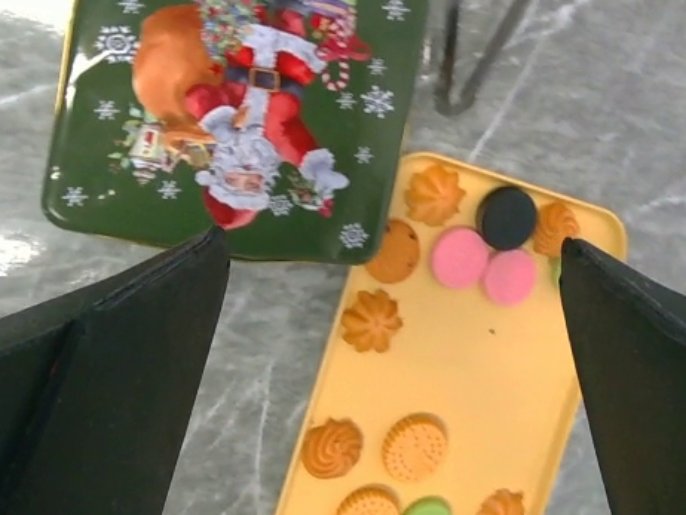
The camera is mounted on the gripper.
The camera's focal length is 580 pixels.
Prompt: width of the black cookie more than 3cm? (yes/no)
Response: yes

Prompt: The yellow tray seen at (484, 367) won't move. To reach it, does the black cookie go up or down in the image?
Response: down

